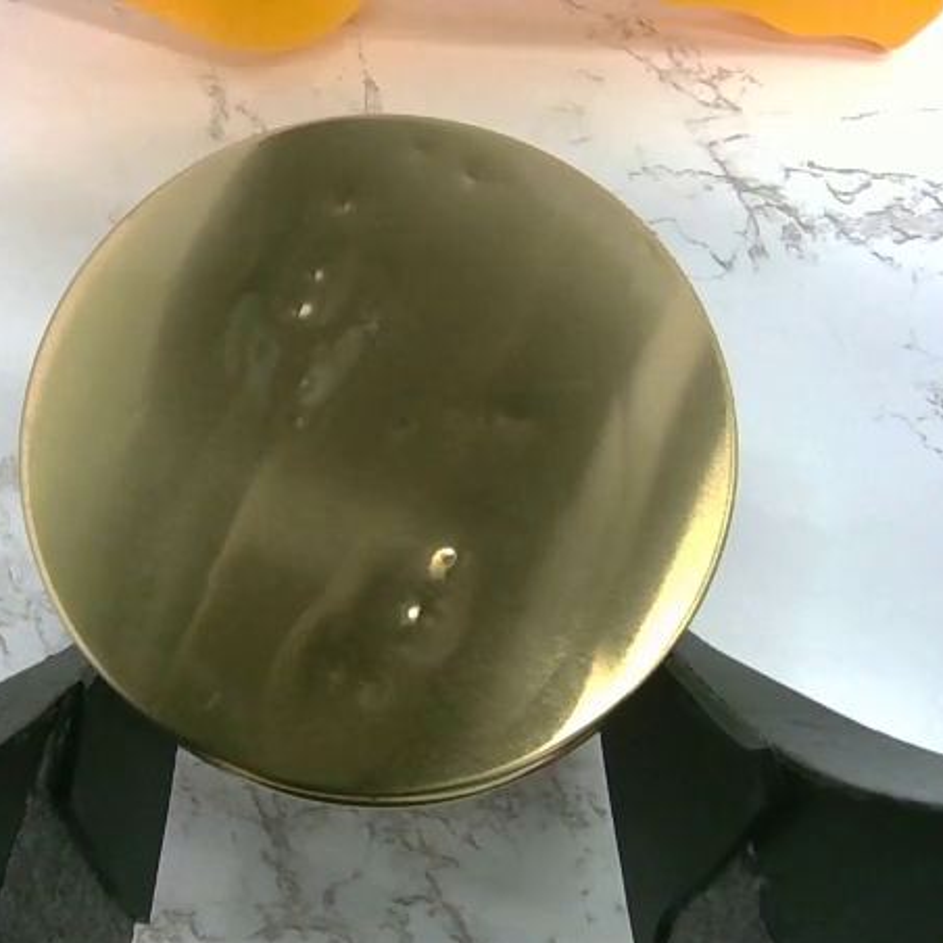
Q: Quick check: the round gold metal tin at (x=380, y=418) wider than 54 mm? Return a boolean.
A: true
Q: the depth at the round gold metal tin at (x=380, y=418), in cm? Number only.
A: 9.2
